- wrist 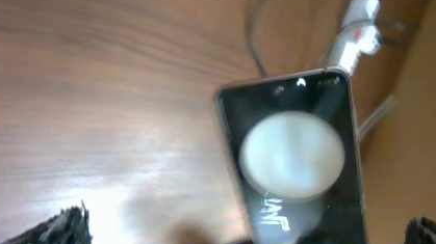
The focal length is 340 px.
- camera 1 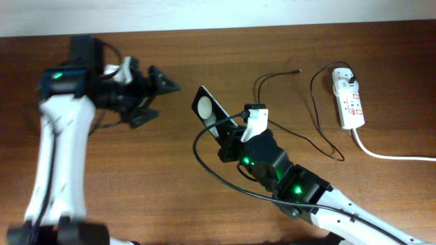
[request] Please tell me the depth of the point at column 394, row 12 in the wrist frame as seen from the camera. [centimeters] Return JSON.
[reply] {"result_cm": 72.5}
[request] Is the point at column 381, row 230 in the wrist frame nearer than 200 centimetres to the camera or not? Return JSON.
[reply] {"result": true}
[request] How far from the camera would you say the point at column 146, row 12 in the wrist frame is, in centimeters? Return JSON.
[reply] {"result_cm": 34.0}
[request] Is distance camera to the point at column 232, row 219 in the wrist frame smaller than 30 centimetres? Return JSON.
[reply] {"result": false}
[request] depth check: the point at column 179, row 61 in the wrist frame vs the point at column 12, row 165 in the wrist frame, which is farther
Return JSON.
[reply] {"result": "point at column 179, row 61 in the wrist frame"}
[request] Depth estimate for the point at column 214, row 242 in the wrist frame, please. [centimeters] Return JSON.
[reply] {"result_cm": 59.0}
